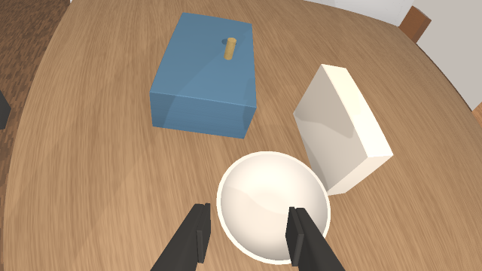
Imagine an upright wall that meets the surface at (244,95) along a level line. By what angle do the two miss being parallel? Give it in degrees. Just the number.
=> 90
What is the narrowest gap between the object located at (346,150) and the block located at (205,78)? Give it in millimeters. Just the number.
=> 59
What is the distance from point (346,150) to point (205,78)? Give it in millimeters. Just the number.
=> 136
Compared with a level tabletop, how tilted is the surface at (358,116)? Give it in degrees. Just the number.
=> 0
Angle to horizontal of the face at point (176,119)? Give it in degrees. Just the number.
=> 90
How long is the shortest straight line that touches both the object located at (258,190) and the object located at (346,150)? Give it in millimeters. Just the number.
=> 12
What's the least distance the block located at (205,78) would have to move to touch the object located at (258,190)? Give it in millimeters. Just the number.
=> 32
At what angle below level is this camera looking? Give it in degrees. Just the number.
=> 52
